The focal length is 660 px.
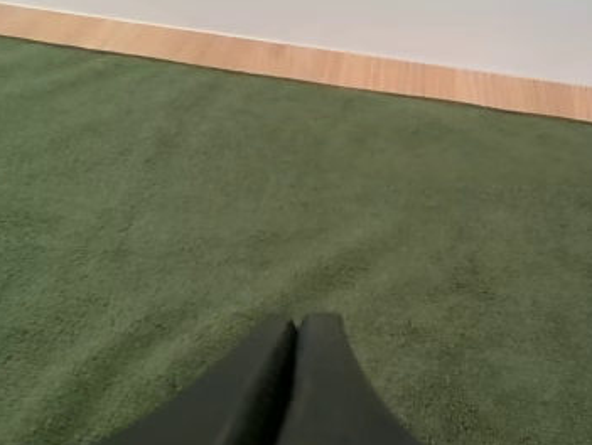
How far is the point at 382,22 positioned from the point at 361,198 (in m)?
0.172

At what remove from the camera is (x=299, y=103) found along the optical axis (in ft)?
1.350

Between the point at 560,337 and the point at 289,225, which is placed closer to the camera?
the point at 560,337

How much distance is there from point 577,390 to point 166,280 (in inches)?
7.00

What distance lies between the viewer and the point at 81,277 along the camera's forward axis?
298 mm

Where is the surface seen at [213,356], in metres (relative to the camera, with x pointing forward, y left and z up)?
(0.266, 0.031, -0.052)

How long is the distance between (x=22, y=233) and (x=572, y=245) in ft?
0.862

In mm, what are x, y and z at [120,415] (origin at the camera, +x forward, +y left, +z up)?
(247, 61, -68)

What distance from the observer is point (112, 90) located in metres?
0.417

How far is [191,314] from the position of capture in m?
0.283

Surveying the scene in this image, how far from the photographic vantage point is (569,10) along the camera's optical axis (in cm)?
41.4

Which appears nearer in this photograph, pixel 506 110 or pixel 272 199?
pixel 272 199

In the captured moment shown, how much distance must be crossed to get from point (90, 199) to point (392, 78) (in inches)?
8.60

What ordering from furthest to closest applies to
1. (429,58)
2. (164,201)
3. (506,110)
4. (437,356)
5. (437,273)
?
(429,58) → (506,110) → (164,201) → (437,273) → (437,356)

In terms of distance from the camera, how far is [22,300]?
0.288 m

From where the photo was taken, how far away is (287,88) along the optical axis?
1.398 ft

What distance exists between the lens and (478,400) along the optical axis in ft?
0.822

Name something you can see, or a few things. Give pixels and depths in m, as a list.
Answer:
- towel [420, 226]: 0.326 m
